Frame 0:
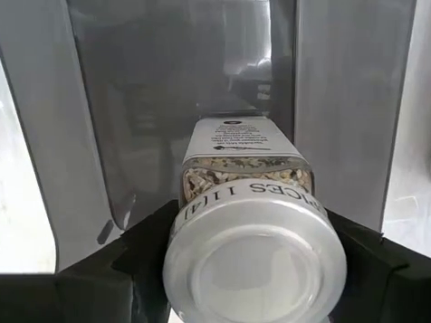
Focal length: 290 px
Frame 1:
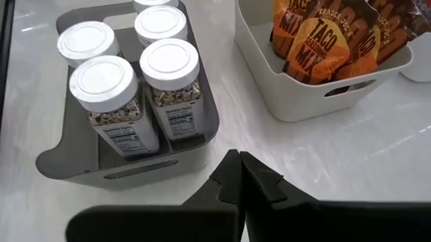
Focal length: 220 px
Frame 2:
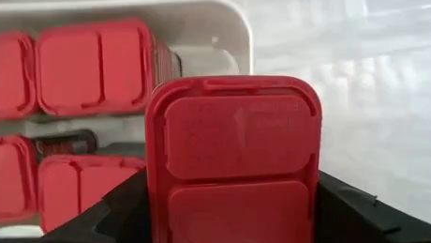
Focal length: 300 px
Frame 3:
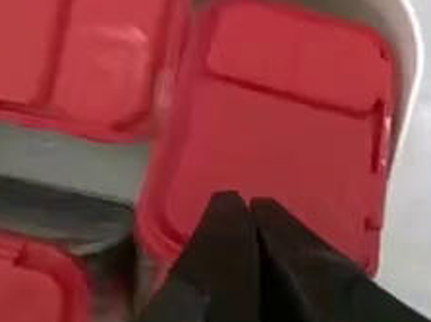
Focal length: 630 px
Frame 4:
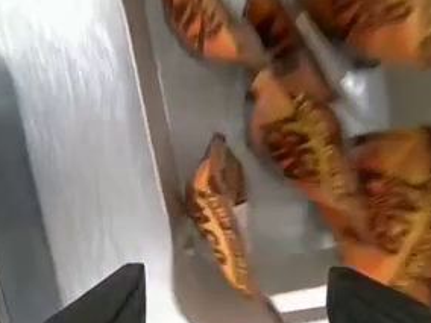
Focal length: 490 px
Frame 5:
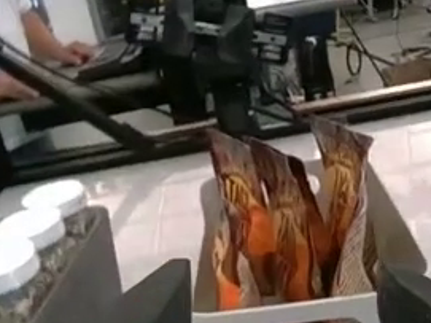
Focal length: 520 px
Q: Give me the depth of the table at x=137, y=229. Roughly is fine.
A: 55 cm
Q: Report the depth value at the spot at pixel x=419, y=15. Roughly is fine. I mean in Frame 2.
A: 23 cm
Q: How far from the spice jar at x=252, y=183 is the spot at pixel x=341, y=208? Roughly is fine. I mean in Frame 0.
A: 15 cm
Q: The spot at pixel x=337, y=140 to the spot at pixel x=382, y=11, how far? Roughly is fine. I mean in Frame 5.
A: 417 cm
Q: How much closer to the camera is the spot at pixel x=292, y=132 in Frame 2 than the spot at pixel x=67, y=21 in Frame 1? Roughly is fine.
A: 16 cm
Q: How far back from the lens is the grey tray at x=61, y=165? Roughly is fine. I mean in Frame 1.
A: 17 cm
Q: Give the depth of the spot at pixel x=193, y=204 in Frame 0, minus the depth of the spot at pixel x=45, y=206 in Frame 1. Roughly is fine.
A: -14 cm
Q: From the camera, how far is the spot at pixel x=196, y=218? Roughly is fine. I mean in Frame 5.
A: 55 cm
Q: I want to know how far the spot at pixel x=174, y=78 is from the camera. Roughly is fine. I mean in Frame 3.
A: 14 cm
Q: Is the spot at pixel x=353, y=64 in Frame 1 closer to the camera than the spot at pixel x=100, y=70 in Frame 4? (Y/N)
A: Y
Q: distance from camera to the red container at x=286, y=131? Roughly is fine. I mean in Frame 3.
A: 14 cm
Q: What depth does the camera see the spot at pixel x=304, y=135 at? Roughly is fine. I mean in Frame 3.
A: 14 cm
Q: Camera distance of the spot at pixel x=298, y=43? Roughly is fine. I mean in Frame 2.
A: 23 cm
